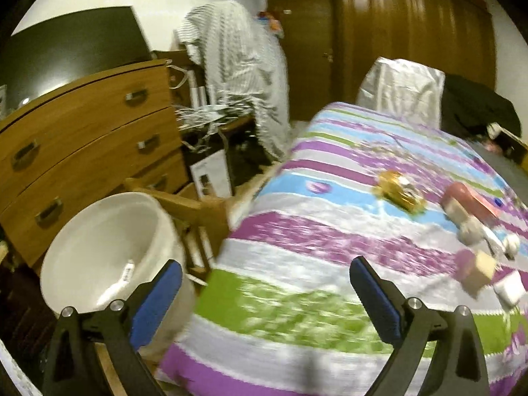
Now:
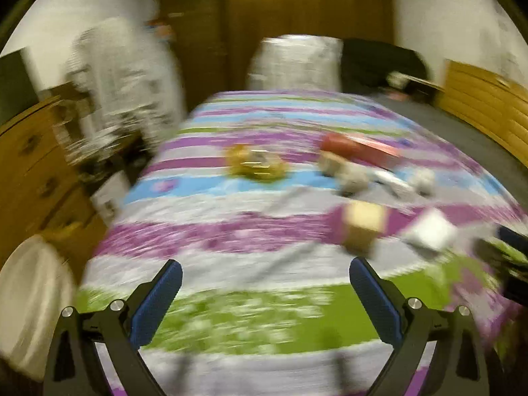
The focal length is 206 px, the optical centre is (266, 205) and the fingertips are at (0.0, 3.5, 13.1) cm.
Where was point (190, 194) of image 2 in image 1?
[346, 204]
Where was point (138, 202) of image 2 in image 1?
[289, 194]
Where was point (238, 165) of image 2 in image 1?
[390, 190]
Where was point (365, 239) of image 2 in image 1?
[478, 282]
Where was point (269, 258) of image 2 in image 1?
[424, 281]
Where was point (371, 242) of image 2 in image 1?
[482, 287]
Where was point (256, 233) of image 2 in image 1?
[409, 257]
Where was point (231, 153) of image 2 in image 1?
[386, 178]
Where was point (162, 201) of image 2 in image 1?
[318, 203]
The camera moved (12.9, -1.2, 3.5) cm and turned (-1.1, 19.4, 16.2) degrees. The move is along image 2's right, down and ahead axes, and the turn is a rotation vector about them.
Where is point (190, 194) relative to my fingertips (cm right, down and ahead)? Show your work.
Same point in image 1: (346, 204)
Lens distortion: too large to triangulate
Estimated depth ~ 30.2 cm
Right of the camera ~ -11.7 cm
Down from the camera ~ -1.7 cm
Offset = (right, down, depth) - fingertips = (-11.7, -1.7, 30.2) - (0.0, 3.5, 13.1) = (-11.7, -5.2, 17.1) cm
Between the fingers? no
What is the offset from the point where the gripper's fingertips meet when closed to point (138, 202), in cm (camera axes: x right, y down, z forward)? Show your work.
Same point in image 1: (289, 194)
Lens distortion: too large to triangulate
Estimated depth ~ 29.1 cm
Right of the camera ~ -21.0 cm
Down from the camera ~ -0.6 cm
Offset = (right, down, depth) - fingertips = (-21.0, -0.6, 29.1) - (0.0, 3.5, 13.1) = (-21.0, -4.1, 16.0) cm
Between the fingers? no
